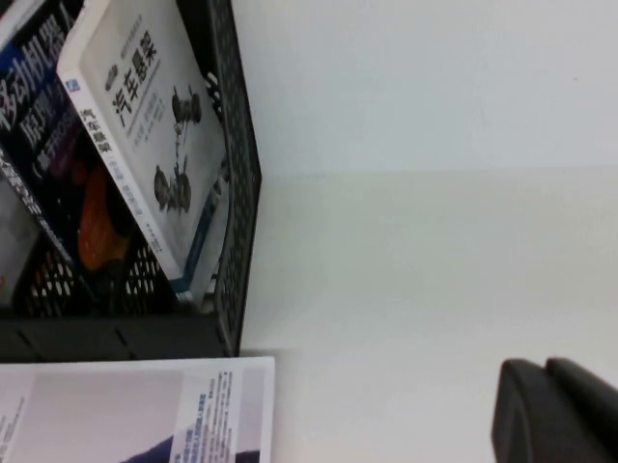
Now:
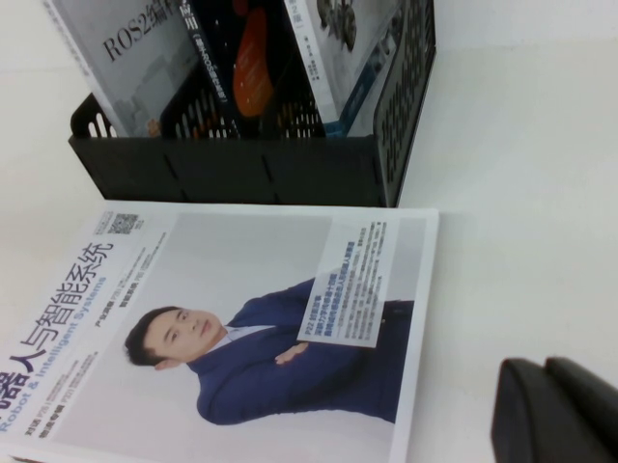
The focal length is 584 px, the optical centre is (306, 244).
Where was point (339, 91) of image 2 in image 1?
[180, 250]
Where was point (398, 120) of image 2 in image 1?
[234, 272]
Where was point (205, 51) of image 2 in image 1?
[49, 228]
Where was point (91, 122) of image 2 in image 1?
out of view
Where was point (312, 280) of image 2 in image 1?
[171, 438]
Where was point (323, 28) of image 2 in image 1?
[162, 209]
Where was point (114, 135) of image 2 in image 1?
out of view
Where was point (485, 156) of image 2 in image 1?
[309, 289]
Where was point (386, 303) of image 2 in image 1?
[237, 455]
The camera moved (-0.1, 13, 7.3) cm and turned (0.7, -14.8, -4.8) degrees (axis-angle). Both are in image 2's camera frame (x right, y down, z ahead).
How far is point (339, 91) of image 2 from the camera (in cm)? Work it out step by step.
Same point in image 1: (180, 250)
Lens distortion: small
Corrected for the turn = (180, 250) rotated by (-0.7, 14.8, 4.8) degrees = (332, 253)
Disparity in y = 253 - 91 = 162 px
Pixels from centre = 253 - 244 = 9 px
Depth = (focal length * move down - pixels from centre * move ahead) / disparity = (584 * 13 - 9 * 7.3) / 162 = (7592 - 65.7) / 162 = 7526.3 / 162 = 46.5 cm
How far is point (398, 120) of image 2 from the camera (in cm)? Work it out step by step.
Same point in image 1: (234, 272)
Lens distortion: small
Corrected for the turn = (234, 272) rotated by (-0.7, 14.8, 4.8) degrees = (383, 279)
Disparity in y = 279 - 120 = 159 px
Pixels from centre = 279 - 244 = 35 px
Depth = (focal length * move down - pixels from centre * move ahead) / disparity = (584 * 13 - 35 * 7.3) / 159 = (7592 - 255.5) / 159 = 7336.5 / 159 = 46.1 cm
